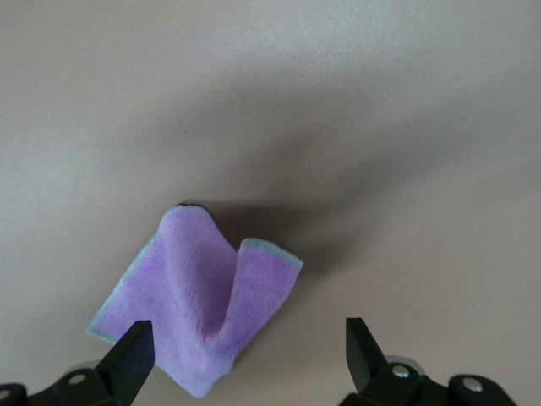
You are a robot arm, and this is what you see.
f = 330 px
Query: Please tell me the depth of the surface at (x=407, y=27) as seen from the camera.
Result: ~19.1 cm
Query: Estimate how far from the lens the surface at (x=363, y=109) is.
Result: ~21.0 cm
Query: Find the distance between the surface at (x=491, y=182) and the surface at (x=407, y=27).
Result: ~11.6 cm
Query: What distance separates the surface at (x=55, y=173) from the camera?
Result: ~24.4 cm
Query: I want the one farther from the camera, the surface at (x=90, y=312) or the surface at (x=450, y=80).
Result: the surface at (x=90, y=312)
